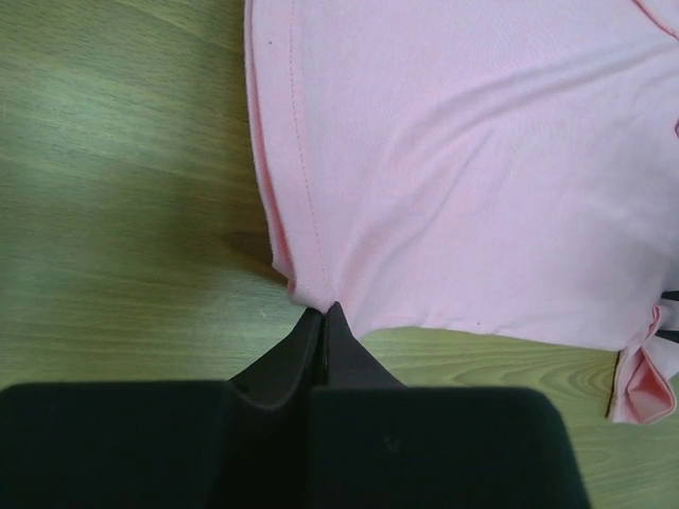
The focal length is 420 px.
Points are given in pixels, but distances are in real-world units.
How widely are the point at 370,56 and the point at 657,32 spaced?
0.807 feet

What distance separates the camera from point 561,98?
0.27m

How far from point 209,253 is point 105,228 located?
43mm

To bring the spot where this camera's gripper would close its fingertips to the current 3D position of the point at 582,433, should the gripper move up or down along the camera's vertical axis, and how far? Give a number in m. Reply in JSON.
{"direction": "down", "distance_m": 0.136}

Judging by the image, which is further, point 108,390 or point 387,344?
point 387,344

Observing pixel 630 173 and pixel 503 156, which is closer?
pixel 503 156

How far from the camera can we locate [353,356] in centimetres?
9.3

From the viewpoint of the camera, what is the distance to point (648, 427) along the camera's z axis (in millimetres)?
419

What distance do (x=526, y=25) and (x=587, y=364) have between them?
0.875ft

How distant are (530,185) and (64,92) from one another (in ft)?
0.85

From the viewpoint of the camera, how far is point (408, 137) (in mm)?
221

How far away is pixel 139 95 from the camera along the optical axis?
0.16 metres

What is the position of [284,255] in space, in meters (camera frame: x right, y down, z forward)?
(-0.025, -0.002, 0.179)

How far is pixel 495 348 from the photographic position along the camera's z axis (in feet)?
0.95

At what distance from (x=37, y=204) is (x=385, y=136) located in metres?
0.16

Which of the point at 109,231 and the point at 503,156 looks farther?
the point at 503,156

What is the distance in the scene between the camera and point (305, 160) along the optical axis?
195mm

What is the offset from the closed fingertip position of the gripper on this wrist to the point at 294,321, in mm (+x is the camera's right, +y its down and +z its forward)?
(-19, 15, 64)

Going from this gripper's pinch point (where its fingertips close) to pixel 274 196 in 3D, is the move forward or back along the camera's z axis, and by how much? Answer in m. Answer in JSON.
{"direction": "forward", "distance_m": 0.035}

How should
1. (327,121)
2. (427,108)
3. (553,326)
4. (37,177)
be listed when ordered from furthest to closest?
(553,326) → (427,108) → (327,121) → (37,177)

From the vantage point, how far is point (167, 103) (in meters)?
0.17

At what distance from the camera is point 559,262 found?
0.988ft

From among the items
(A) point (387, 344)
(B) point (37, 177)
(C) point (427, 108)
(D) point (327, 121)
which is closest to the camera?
(B) point (37, 177)

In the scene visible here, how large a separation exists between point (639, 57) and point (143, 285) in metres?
0.36

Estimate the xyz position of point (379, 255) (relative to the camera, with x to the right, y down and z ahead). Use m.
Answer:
(0.020, -0.003, 0.224)

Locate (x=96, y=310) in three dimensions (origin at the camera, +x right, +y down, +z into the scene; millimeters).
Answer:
(-102, 21, 171)

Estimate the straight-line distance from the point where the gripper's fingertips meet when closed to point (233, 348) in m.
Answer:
0.07
